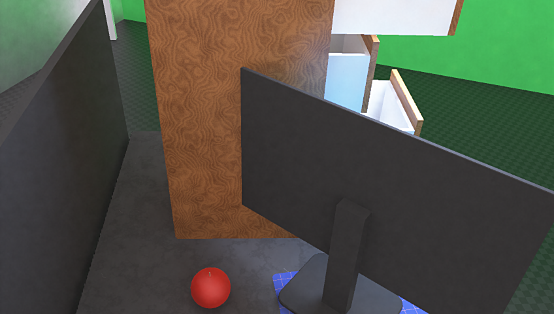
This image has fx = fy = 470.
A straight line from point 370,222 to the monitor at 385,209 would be 49 mm long.
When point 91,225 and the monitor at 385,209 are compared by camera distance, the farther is point 91,225.
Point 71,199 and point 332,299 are 568 mm apart.
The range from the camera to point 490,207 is 646 mm.
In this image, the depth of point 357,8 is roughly 798 mm.
